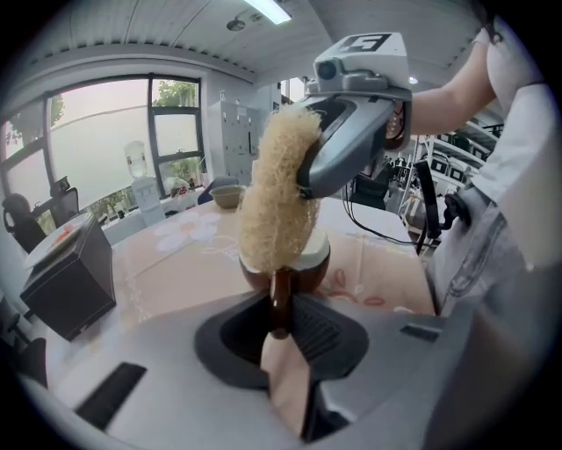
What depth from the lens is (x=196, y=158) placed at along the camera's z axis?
7.035ft

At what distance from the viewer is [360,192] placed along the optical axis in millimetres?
1628

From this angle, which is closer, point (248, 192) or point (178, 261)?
point (248, 192)

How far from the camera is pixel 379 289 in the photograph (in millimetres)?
144

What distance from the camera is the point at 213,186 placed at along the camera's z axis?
0.78 metres

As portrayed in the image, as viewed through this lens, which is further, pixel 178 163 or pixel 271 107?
pixel 271 107

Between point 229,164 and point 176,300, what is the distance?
2.33 metres

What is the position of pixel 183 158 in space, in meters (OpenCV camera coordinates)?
(-1.724, -1.190, 1.940)

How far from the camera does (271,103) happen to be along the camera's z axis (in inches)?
110.93

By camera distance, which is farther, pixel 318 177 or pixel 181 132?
pixel 181 132

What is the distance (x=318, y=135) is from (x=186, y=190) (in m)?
2.47

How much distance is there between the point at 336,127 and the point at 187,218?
1.275 ft

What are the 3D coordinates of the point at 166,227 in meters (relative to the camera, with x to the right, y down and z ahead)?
(-0.291, 0.007, 0.283)

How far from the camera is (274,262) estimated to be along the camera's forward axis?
0.09m

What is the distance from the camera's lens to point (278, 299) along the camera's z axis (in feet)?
0.25

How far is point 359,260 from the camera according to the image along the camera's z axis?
7.67 inches

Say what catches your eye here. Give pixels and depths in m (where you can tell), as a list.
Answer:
- straw-coloured loofah scrubber (275, 189): 0.075 m
- brown cup (299, 262)

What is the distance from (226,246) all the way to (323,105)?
0.25 m
